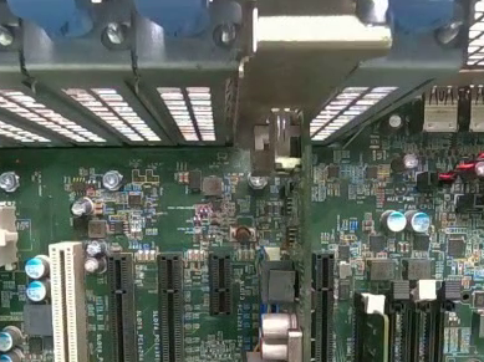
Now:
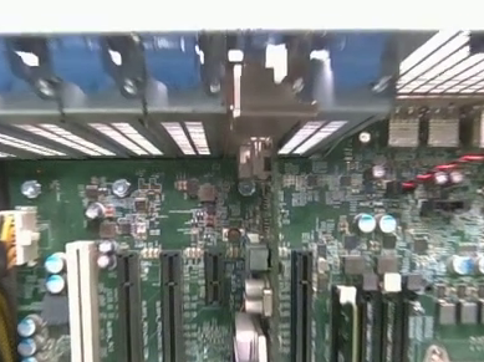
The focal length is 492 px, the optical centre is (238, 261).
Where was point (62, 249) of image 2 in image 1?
[45, 251]
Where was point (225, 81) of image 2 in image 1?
[242, 27]
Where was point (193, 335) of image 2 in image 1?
[195, 349]
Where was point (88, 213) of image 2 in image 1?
[75, 209]
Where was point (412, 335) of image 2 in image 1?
[447, 349]
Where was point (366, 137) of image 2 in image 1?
[396, 121]
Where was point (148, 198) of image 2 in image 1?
[144, 192]
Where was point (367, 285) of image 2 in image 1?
[398, 293]
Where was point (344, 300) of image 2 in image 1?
[371, 310]
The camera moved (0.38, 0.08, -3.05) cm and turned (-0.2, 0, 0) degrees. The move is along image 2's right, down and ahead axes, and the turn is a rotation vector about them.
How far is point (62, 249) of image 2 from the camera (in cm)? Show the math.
Same point in image 1: (45, 251)
Lens distortion: small
Corrected for the turn = (45, 251) rotated by (0.2, 0, 0) degrees = (45, 249)
Parallax in x = 45 - 62 = -17 px
Pixels from centre = 45 - 238 = -193 px
Depth = (focal length · move right - pixels from centre · move ahead) / parallax = (492 · 0.38 - (-193) · (-3.05)) / (-17) = (186.96 - 588.65) / (-17) = -401.69 / (-17) = 23.6 cm
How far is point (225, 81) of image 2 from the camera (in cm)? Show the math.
Same point in image 1: (242, 27)
Lens distortion: small
Corrected for the turn = (242, 27) rotated by (0.2, 0, 0) degrees = (242, 25)
Parallax in y = 25 - 81 = -56 px
Pixels from centre = 25 - 261 = -236 px
Depth = (focal length · move down - pixels from centre · move ahead) / parallax = (492 · 0.08 - (-236) · (-3.05)) / (-56) = (39.36 - 719.8) / (-56) = -680.44 / (-56) = 12.2 cm
